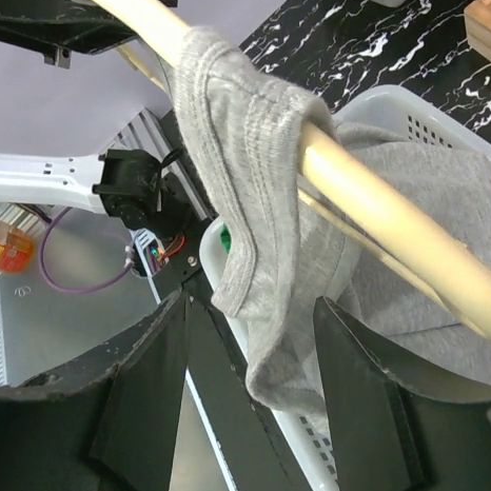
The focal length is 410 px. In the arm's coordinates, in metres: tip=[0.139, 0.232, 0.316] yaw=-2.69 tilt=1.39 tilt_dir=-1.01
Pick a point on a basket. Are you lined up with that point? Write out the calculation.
Basket: at (390, 107)
Going straight down, the gripper lands at: (413, 403)
Error right in the picture ≈ 0.044 m (as if seen from straight overhead; perspective puts the point's pixel left of the landing spot)
Error up in the picture ≈ 0.258 m
Picture right, in the arm's axes = (cos(yaw), sin(yaw)) = (cos(-2.69), sin(-2.69)) = (-0.900, -0.436)
Picture up, in the arm's axes = (-sin(yaw), cos(yaw)) = (0.436, -0.900)
Move = error right · picture right + error up · picture up = 0.044 · (-0.900, -0.436) + 0.258 · (0.436, -0.900) = (0.073, -0.251) m
Target = tip + move = (0.139, 0.232) + (0.073, -0.251) = (0.212, -0.019) m
Distance to move = √(0.073² + (-0.251)²) = 0.261 m
Lined up (within 0.02 m)? 0.261 ≥ 0.02, so no
